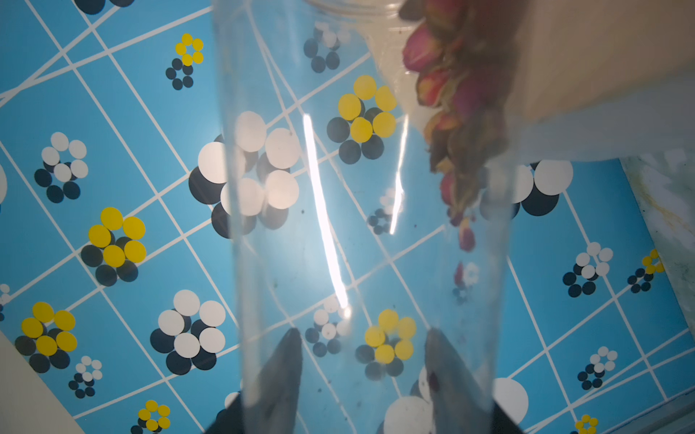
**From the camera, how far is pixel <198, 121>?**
34.0 cm

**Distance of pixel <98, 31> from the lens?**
32.0 cm

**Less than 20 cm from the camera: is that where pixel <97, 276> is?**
no

